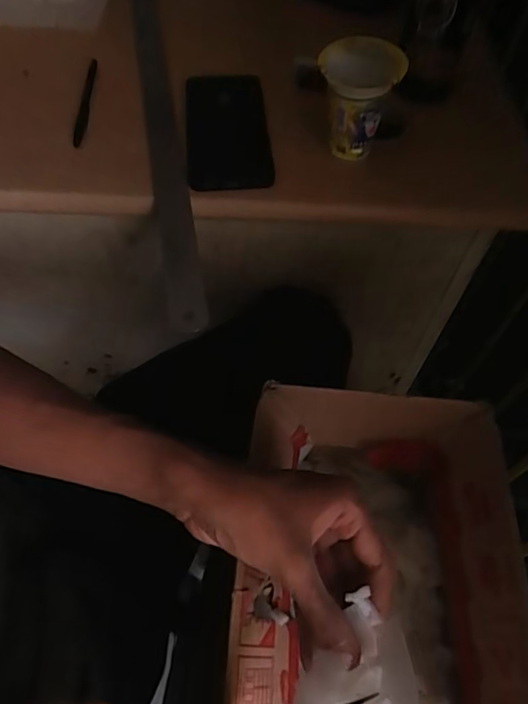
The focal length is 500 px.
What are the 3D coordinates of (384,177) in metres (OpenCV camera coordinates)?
(0.114, -0.166, 0.473)

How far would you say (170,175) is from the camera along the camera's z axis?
45.7cm

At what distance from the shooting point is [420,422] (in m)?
0.392

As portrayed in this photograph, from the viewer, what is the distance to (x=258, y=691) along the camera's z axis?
297 millimetres

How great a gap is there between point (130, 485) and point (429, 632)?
0.933 ft

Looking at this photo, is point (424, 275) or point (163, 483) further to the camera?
point (424, 275)

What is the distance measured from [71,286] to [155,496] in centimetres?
38.8

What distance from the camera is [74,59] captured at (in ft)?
1.756

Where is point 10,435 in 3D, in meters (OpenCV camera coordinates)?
(-0.154, 0.051, 0.304)

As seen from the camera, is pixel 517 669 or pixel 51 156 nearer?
pixel 517 669

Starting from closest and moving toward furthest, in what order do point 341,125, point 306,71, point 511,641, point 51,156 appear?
point 511,641 < point 341,125 < point 51,156 < point 306,71

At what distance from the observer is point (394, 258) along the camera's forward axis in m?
0.525

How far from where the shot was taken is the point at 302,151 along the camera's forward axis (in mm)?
491

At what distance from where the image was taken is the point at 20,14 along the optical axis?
573mm

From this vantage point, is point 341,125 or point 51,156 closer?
point 341,125

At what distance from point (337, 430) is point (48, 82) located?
1.572ft

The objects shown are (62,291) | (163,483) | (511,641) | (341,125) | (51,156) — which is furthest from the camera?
(62,291)

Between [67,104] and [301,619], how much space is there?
52.5cm

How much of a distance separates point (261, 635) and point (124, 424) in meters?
0.157

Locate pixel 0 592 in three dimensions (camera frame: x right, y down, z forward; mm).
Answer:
(-166, 152, 317)

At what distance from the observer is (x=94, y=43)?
52.9cm

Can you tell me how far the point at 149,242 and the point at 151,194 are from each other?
0.237 ft

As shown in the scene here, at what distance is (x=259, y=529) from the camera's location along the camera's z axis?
0.259 meters
